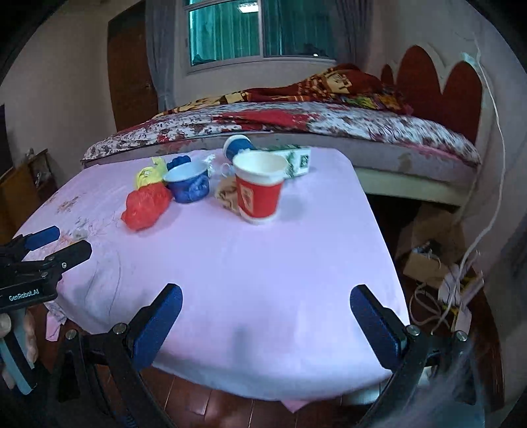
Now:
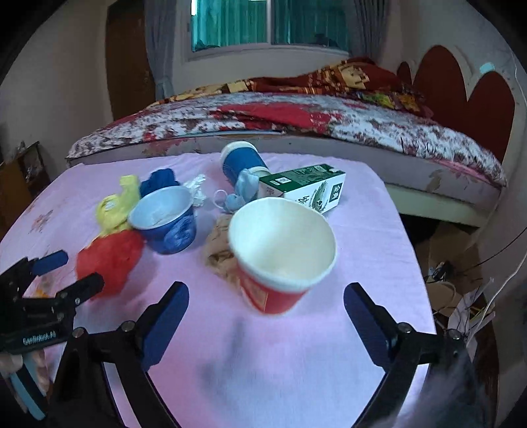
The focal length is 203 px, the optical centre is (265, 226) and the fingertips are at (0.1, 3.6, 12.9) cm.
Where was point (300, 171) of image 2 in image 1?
[278, 147]
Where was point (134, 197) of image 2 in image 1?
[164, 169]
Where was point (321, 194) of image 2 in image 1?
[291, 160]
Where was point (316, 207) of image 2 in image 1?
[289, 169]
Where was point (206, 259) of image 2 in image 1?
[218, 195]
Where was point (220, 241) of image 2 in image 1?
[226, 183]
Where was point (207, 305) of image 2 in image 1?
[217, 222]
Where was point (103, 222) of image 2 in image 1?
[141, 184]
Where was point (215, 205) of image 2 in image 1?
[222, 175]
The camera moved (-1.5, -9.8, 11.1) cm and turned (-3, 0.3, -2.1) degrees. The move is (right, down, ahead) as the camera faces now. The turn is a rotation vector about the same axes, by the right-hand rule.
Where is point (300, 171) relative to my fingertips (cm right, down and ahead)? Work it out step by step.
Same point in image 1: (278, 147)
Lens distortion: too large to triangulate
Depth ~ 22.8 cm
Right of the camera ~ 4.1 cm
Down from the camera ~ -6.5 cm
Offset = (right, down, depth) - fingertips = (4.1, -6.5, 22.8) - (0.1, 3.6, 12.9) = (4.0, -10.1, 9.9) cm
Is that point where the fingertips would close? no
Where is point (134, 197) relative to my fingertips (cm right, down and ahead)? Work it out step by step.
Same point in image 1: (164, 169)
Lens distortion: too large to triangulate
Depth ~ 23.5 cm
Right of the camera ~ -17.9 cm
Down from the camera ~ -4.1 cm
Offset = (right, down, depth) - fingertips = (-17.9, -4.1, 23.5) - (0.1, 3.6, 12.9) = (-18.0, -7.7, 10.6) cm
Is that point where the fingertips would close? no
